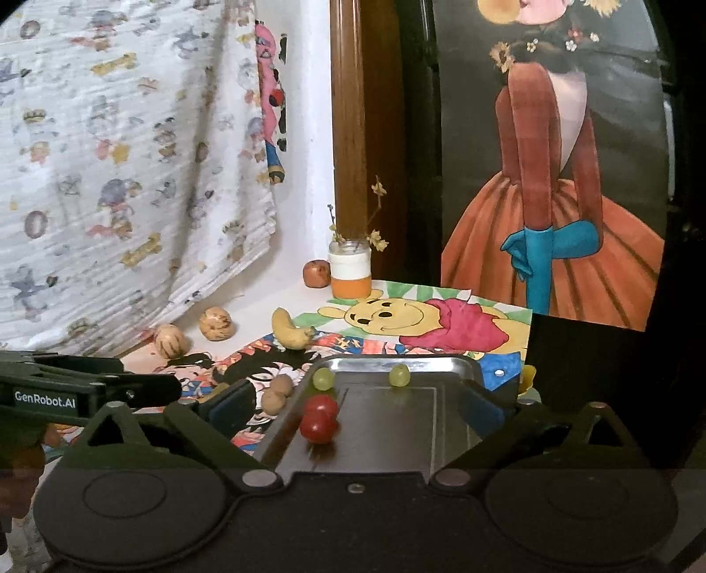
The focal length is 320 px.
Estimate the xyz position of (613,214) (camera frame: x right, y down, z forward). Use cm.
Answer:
(59.9, -20.8, 57.5)

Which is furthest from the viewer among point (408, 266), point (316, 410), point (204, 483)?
point (408, 266)

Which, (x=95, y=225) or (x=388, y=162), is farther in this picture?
(x=388, y=162)

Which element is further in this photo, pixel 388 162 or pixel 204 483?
pixel 388 162

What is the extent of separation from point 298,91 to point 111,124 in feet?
1.45

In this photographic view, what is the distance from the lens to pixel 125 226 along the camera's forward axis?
36.4 centimetres

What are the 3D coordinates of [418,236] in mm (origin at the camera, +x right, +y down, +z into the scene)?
(167, -180, 863)

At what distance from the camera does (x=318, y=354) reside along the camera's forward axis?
453 millimetres

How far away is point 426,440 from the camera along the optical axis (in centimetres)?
27.9

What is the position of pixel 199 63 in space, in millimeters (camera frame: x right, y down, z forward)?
(-249, -381, 375)

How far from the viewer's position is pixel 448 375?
36.9 centimetres

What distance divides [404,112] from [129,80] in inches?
26.08

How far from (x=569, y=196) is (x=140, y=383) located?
0.83 m

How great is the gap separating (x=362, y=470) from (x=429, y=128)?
78.2cm

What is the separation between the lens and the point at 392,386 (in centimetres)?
36.5

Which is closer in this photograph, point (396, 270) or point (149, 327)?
point (149, 327)

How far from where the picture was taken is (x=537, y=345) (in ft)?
2.56

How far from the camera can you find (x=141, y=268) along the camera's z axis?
1.309 feet

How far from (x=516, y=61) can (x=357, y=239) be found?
0.60 meters

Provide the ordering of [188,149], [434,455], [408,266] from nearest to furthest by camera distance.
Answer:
1. [434,455]
2. [188,149]
3. [408,266]

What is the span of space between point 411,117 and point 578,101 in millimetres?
437

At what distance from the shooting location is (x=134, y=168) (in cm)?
35.1

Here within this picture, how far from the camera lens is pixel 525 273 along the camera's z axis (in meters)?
0.74
